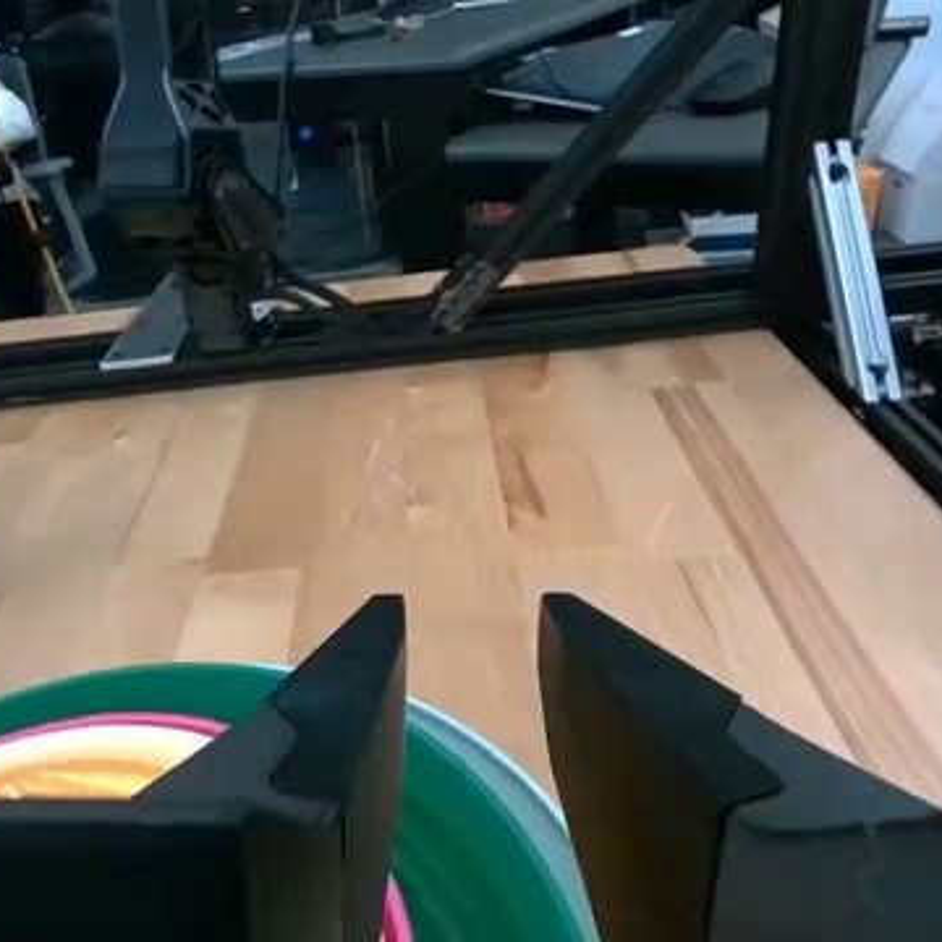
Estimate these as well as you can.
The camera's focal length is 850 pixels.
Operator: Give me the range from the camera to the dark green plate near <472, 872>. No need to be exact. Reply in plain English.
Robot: From the viewpoint of this photo, the dark green plate near <472, 872> is 22cm away.
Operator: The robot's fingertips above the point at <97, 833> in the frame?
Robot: Yes.
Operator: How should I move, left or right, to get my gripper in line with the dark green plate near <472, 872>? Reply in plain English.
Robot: Compared with the jaws, the dark green plate near <472, 872> is off to the right.
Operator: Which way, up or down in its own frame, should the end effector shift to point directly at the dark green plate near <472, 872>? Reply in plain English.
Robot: In the end effector's frame, the vertical direction toward the dark green plate near <472, 872> is down.
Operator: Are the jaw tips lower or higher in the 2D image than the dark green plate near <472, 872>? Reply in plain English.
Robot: In the 2D image, the jaw tips appear higher than the dark green plate near <472, 872>.
